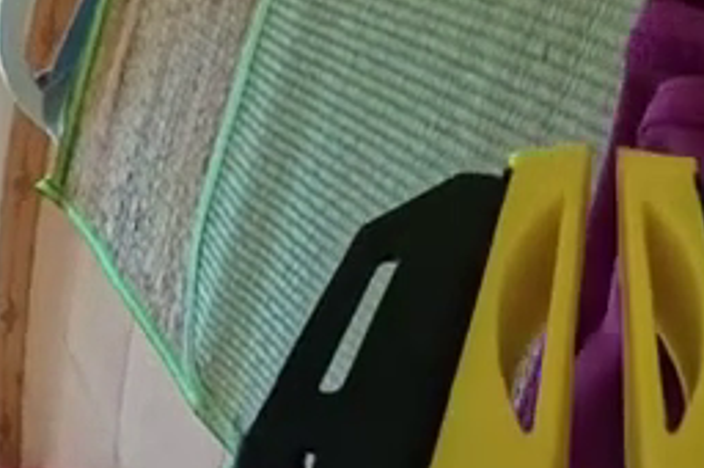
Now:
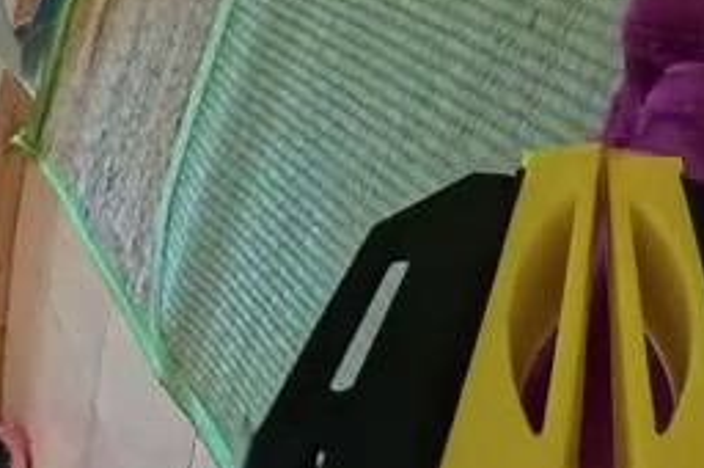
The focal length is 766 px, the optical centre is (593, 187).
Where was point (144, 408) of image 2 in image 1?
[169, 449]
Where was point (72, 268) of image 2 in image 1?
[95, 312]
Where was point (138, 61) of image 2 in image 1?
[163, 105]
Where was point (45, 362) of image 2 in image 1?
[65, 407]
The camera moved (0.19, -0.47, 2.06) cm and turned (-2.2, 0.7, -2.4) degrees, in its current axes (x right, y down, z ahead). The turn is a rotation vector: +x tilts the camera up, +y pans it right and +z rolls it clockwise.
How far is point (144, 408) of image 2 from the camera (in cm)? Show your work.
Match in image 1: (169, 449)
Lens distortion: too large to triangulate
Depth by eye ≈ 169.7 cm
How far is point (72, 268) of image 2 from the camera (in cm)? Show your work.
Match in image 1: (95, 312)
Lens distortion: too large to triangulate
Depth by eye ≈ 199.6 cm
